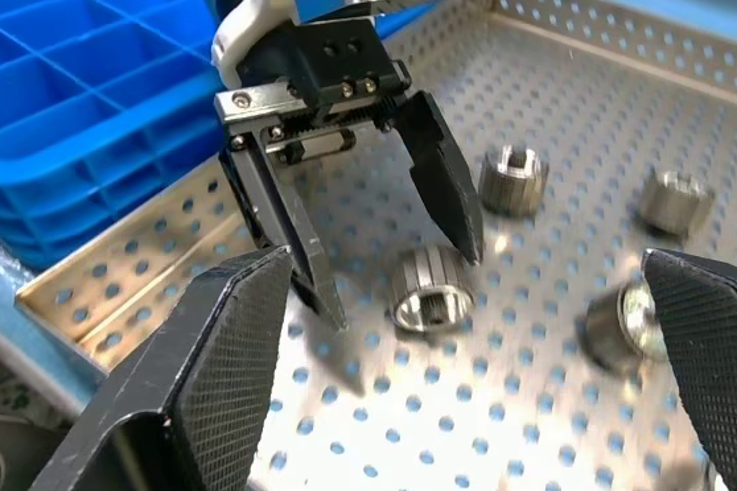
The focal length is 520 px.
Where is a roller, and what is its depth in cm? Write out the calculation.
Position in the image: (432, 287)
Endpoints: (418, 247), (437, 332)
Apparent span = sqrt((437 - 418)^2 + (332 - 247)^2) = 87 px
Real span: about 3.9 cm
Depth = focal length * real span / apparent span = 520 * 3.9 / 87 = 23.3 cm
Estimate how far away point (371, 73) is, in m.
0.213
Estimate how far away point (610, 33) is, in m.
0.401
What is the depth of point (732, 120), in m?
0.348
